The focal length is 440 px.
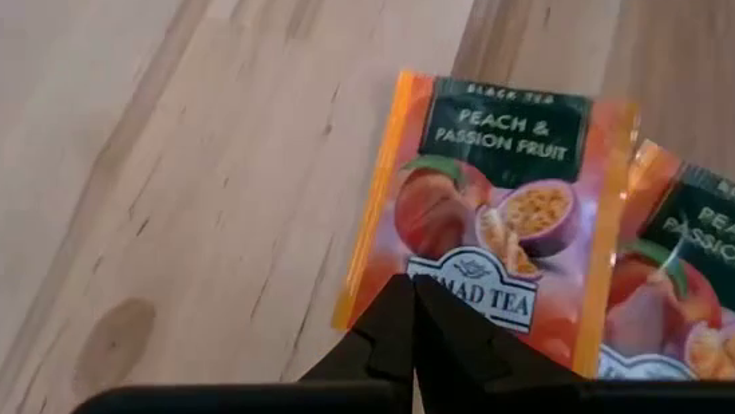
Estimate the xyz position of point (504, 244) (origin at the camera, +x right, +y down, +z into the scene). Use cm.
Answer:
(3.6, 1.0, 11.3)

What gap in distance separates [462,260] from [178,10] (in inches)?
5.25

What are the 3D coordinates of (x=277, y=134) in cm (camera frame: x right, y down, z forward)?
(-2.8, -2.3, 13.7)

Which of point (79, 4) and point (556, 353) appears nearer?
point (556, 353)

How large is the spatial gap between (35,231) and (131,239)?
3.2 cm

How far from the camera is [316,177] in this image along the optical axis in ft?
0.429

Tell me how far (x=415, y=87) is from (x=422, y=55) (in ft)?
0.046

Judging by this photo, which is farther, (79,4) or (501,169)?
(79,4)

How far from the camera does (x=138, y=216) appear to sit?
0.133 meters

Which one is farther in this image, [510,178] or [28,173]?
[28,173]

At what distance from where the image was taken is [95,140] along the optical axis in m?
0.143

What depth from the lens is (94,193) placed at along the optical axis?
0.449 feet

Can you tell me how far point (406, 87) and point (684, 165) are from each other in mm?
82

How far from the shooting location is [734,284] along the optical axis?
0.104 metres

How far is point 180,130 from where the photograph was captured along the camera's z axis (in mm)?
141

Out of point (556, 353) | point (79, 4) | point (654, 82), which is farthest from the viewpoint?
point (79, 4)

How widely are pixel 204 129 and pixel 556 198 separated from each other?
0.109m

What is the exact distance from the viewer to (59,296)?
12.7 centimetres

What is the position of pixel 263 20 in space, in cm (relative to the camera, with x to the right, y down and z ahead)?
(-3.6, -6.5, 15.2)

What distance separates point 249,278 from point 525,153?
0.280 ft

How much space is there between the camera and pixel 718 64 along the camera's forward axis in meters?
0.129

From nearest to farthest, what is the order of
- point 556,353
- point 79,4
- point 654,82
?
1. point 556,353
2. point 654,82
3. point 79,4

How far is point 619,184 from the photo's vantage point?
117 millimetres
